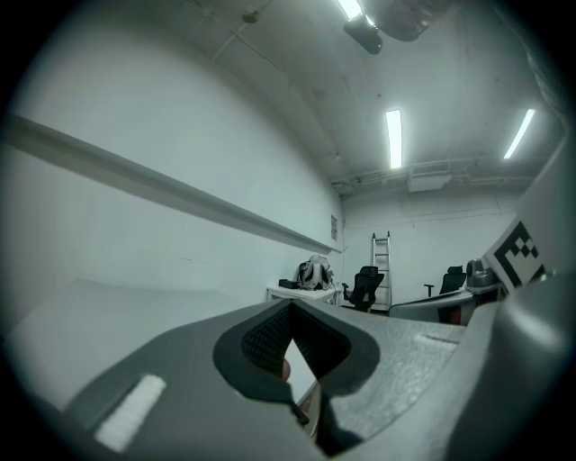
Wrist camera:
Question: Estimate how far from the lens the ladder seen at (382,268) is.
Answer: 2.57 m

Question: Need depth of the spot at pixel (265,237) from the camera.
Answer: 1.46 m

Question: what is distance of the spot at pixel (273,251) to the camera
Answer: 1.54 m

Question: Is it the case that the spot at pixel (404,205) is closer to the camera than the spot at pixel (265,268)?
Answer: No

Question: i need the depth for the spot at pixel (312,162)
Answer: 2.39 m

